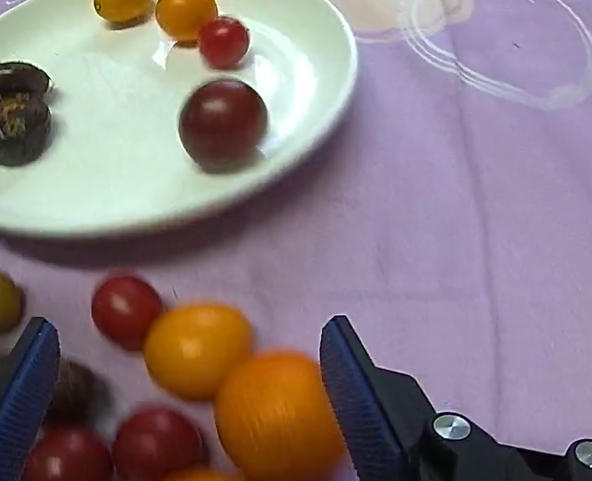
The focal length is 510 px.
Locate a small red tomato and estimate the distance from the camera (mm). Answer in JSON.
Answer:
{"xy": [223, 41], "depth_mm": 274}

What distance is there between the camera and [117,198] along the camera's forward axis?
0.23 metres

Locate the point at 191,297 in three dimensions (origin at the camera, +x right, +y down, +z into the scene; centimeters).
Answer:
(-4.2, 2.4, 20.7)

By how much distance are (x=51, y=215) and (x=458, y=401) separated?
0.20 meters

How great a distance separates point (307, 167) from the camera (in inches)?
9.84

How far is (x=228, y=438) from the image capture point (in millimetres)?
147

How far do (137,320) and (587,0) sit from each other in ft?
1.33

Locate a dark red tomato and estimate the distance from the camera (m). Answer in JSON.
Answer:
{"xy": [222, 124], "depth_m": 0.215}

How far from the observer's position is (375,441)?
88 millimetres

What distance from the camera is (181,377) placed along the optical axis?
165 millimetres

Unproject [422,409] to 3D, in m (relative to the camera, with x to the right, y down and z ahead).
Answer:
(0.024, 0.031, 0.091)

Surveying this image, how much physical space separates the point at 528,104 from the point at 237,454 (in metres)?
0.24

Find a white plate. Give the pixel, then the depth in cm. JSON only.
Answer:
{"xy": [305, 145], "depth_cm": 20.9}

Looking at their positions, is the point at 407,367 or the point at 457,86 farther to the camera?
the point at 457,86

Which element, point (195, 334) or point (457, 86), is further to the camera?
point (457, 86)

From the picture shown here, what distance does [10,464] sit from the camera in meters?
0.07

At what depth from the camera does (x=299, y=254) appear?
22.1 centimetres

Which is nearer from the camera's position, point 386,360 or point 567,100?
point 386,360

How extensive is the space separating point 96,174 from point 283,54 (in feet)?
0.44

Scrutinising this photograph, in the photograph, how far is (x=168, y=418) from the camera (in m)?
0.15
